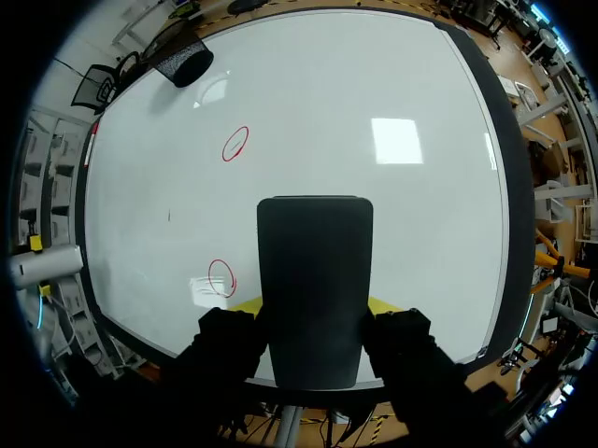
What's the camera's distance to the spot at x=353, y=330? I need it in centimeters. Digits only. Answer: 8.5
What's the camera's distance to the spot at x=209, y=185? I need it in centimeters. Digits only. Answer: 20.4
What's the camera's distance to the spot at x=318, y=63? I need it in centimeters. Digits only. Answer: 18.6
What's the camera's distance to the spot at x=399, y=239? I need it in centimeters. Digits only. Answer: 18.2
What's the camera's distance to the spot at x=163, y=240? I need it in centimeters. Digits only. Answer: 21.5
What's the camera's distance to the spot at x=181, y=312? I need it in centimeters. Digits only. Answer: 21.6
